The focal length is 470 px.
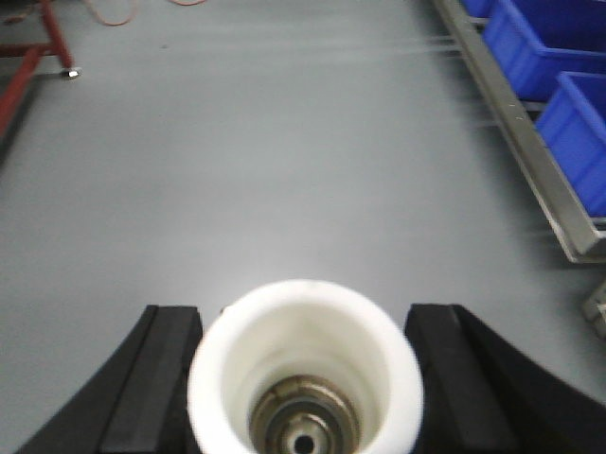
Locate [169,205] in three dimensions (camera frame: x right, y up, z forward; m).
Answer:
(-0.437, 0.019, 1.545)

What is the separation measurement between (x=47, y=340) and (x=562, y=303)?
140.2 centimetres

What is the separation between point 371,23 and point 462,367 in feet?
7.558

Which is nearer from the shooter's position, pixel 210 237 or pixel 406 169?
pixel 210 237

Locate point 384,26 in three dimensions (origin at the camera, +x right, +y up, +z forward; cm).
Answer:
(38.0, 86.0, 218.0)

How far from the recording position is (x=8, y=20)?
2.217m

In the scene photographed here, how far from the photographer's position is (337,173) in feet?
5.312

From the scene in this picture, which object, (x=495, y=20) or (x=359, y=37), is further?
(x=359, y=37)

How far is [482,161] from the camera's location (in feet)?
5.388

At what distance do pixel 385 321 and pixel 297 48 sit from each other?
83.15 inches

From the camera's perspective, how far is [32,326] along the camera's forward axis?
4.232 feet

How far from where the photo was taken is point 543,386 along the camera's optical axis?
0.085 metres

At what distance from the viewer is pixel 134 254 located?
1427mm

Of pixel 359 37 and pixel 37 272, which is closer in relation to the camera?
pixel 37 272

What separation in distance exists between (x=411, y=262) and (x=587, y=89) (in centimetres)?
63.7

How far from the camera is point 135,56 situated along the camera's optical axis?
6.805ft

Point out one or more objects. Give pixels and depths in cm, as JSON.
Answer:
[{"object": "floor", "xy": [284, 152], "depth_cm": 168.6}]

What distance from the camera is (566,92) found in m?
1.178
